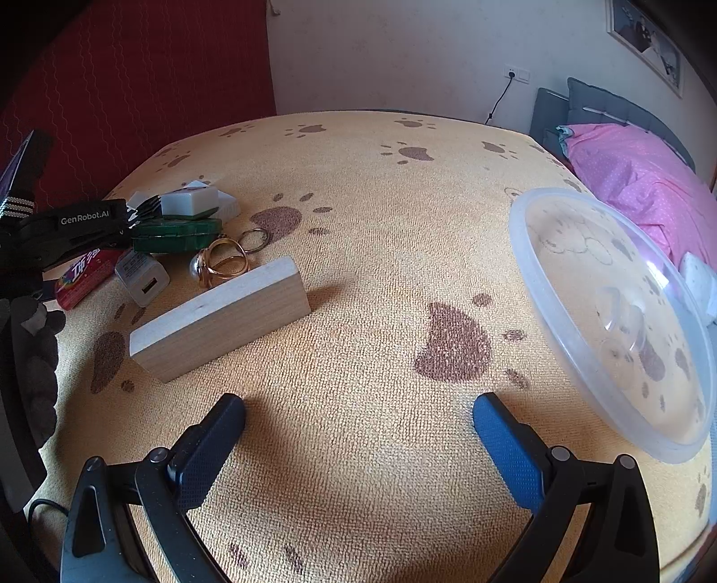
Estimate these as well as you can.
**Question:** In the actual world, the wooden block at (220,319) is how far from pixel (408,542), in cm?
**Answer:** 11.9 cm

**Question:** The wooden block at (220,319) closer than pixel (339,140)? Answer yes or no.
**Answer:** yes

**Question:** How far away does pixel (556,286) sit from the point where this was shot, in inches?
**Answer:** 5.9 in

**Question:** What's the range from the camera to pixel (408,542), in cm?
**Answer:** 7.7 cm

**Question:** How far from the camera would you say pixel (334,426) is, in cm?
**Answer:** 10.6 cm

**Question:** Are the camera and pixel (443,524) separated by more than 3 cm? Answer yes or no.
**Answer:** yes

